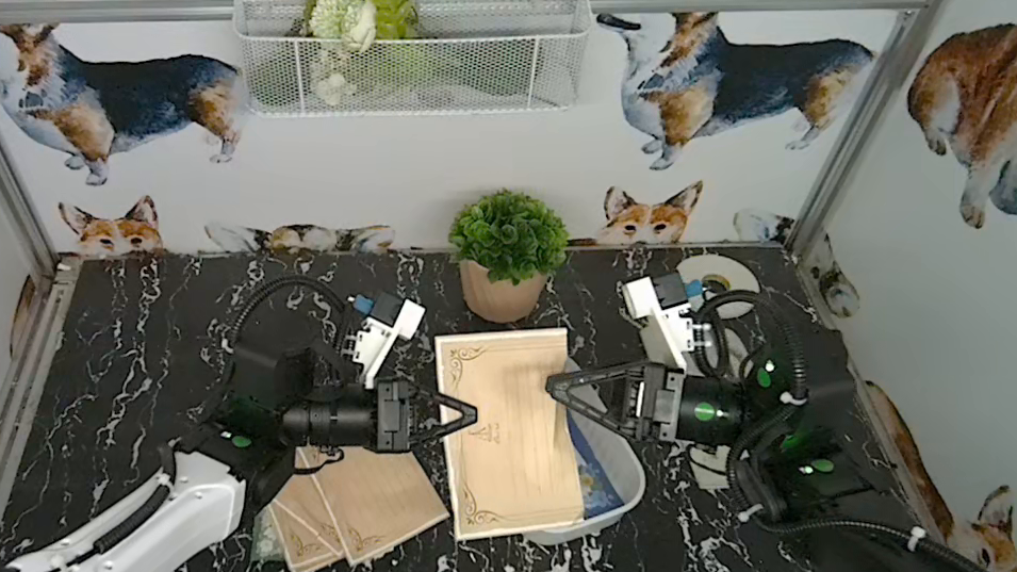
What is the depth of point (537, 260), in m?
1.023
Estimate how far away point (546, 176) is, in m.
1.175
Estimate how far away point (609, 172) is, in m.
1.164
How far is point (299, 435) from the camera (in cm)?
68.9
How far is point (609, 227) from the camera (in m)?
1.255
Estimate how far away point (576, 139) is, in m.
1.127
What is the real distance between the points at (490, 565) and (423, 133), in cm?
58.2
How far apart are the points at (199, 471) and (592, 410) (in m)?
0.314
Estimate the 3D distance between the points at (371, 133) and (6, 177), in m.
0.513
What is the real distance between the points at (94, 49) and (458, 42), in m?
0.477
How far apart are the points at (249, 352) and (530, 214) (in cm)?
52.7
